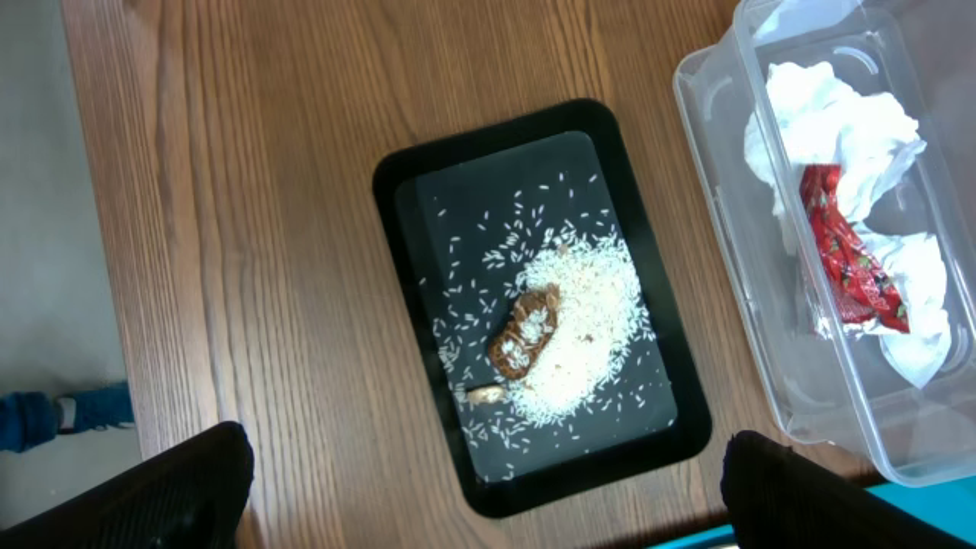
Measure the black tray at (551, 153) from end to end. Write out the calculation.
True size ≈ 28.7 cm
Opposite edges: (487, 128), (595, 486)
Apparent size = √((595 - 487)² + (486 - 128)²) = 374 px
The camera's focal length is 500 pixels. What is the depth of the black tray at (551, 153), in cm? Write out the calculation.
Depth = focal length × true size / apparent size = 500 × 28.7 / 374 = 38.4 cm
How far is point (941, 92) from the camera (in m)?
0.381
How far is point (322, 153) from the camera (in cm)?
39.8
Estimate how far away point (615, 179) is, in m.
0.391
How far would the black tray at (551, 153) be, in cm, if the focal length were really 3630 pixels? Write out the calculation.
Depth = focal length × true size / apparent size = 3630 × 28.7 / 374 = 278.6 cm
